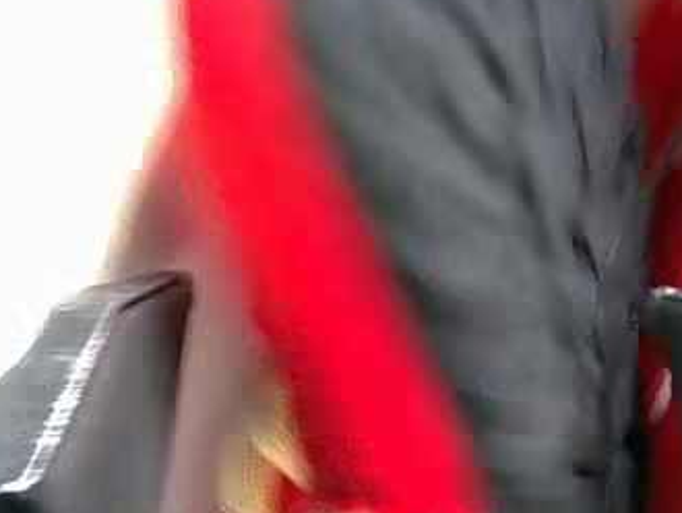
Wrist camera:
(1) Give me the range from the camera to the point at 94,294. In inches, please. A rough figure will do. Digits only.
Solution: 3
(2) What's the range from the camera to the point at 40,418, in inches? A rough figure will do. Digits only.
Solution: 3
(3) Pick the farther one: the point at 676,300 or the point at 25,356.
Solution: point at 676,300
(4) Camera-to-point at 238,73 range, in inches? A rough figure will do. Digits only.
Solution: 4
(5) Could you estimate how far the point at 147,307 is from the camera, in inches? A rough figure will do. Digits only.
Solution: 3
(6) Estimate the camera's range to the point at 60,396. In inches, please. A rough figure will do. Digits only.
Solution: 3
